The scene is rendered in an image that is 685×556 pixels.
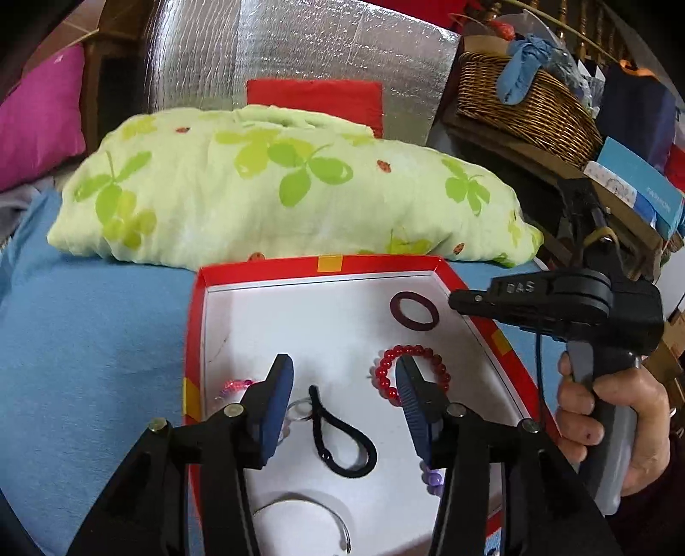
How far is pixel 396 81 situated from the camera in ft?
2.065

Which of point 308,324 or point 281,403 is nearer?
point 281,403

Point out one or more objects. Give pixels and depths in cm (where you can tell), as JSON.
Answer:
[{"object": "wire bangle", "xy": [340, 523]}, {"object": "red tray", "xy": [195, 342], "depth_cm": 17.0}, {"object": "beaded bracelet", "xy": [384, 368]}, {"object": "elastic band", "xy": [342, 445]}, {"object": "bed", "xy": [94, 324]}, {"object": "wicker basket", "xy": [526, 99]}]

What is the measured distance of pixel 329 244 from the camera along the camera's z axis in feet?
0.916

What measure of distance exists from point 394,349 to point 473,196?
0.248m

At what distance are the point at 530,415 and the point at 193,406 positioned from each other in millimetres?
274

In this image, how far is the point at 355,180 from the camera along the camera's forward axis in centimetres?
25.1

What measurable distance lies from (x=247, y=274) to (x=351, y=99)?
68.4 centimetres

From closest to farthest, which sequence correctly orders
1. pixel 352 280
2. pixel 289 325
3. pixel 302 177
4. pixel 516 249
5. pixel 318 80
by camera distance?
1. pixel 289 325
2. pixel 302 177
3. pixel 352 280
4. pixel 516 249
5. pixel 318 80

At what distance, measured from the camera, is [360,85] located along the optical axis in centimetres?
61.1

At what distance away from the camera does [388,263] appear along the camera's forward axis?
28.2 cm

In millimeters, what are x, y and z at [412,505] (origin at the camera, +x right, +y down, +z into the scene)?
(46, 138, 126)

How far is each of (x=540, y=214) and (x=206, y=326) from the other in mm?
999

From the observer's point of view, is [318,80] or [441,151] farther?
[441,151]

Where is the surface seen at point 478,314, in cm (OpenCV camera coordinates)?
(11.3, 1.7, 19.8)

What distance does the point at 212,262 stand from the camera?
0.235 m

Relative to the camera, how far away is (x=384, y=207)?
0.880 feet

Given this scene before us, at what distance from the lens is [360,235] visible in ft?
0.918
